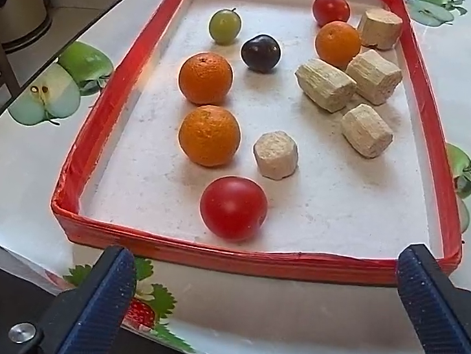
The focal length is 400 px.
Where should a robot be, right or left of the beige chunk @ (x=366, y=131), to pull it away from the side edge of the picture it's nearest?
left
If the green fruit @ (x=85, y=63) tows the beige chunk behind it, which way is the pair heading in the image, right or left?
left
